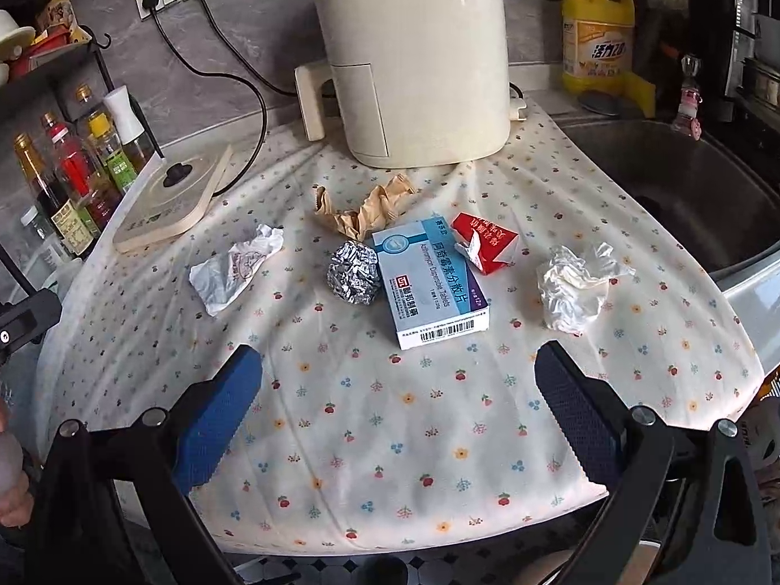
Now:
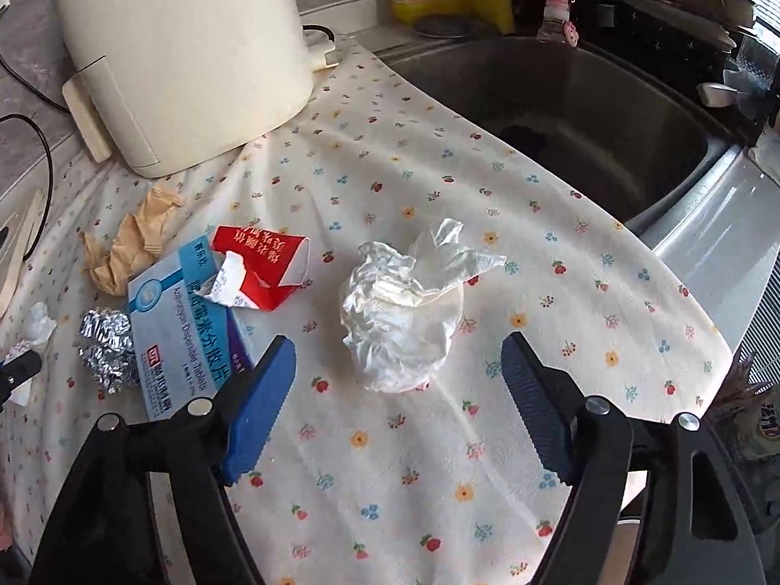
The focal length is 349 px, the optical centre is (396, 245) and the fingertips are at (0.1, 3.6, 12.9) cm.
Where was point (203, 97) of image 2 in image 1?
[438, 120]
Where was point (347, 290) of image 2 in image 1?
[546, 268]
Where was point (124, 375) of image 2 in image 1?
[365, 292]
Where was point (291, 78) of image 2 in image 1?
[499, 124]
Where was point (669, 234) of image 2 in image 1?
[736, 285]
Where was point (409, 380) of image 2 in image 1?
[575, 325]
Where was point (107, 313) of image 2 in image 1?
[361, 247]
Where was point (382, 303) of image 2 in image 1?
[564, 281]
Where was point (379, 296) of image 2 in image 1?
[564, 276]
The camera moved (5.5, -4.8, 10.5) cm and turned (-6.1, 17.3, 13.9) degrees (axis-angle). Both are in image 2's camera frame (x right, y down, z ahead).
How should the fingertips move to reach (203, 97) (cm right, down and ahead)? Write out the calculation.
In image 1: (438, 120)
Lens distortion: too large to triangulate
Depth ≈ 22.0 cm
Right of the camera ≈ -14.9 cm
Down from the camera ≈ -11.4 cm
From the fingertips = (right, down, depth) - fingertips = (-14.9, -11.4, 22.0) - (0.1, 3.6, 12.9) = (-15.0, -15.0, 9.1) cm
Is that point where the fingertips would close? no
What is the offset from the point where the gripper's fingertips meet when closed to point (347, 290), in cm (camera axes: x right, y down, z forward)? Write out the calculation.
In image 1: (546, 268)
Lens distortion: too large to triangulate
Depth ≈ 15.4 cm
Right of the camera = (x - centre x) * depth / focal length = (347 - 396) * 15.4 / 349 = -2.2 cm
Down from the camera = (y - centre y) * depth / focal length = (290 - 245) * 15.4 / 349 = 2.0 cm
From the fingertips = (right, down, depth) - fingertips = (-2.2, 2.0, 15.4) - (0.1, 3.6, 12.9) = (-2.3, -1.6, 2.5) cm
Is that point where the fingertips would close? no
